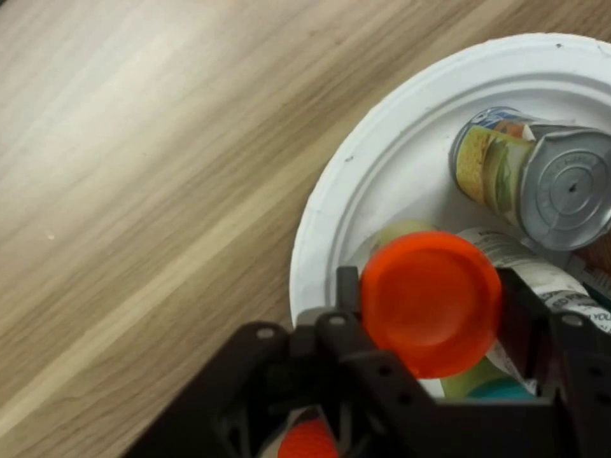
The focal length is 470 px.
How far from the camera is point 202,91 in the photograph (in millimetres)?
205

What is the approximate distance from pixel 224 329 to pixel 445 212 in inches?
4.90

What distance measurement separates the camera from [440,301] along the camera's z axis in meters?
0.156

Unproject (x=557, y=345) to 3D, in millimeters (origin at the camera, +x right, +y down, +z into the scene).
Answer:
(59, 27, 105)

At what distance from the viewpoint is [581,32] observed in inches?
7.94

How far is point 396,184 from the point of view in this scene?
21.5cm

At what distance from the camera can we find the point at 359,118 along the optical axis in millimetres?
210

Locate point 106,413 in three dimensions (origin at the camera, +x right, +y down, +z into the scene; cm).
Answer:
(-10.3, 9.6, 25.1)

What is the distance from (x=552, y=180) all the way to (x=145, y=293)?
0.186m

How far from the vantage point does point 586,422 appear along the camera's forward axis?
77mm

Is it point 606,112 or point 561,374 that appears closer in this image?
point 561,374

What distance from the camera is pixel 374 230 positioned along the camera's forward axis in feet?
0.725

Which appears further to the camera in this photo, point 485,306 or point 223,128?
point 223,128

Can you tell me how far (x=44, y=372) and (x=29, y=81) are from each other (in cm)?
13.9

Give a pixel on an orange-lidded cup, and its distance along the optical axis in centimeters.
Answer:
(431, 305), 15.7 centimeters

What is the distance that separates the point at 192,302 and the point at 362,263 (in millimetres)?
86

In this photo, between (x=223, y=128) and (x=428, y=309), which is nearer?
(x=428, y=309)

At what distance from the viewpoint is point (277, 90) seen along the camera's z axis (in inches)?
8.11
